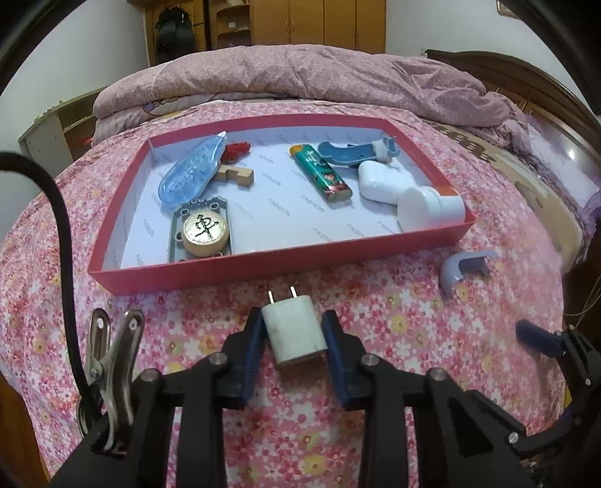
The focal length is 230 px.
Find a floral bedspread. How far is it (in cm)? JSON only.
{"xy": [293, 436], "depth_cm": 9.1}
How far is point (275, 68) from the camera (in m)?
0.51
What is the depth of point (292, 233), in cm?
16.0
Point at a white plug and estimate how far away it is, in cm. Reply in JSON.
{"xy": [297, 339], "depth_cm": 9.9}
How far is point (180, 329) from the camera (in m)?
0.12
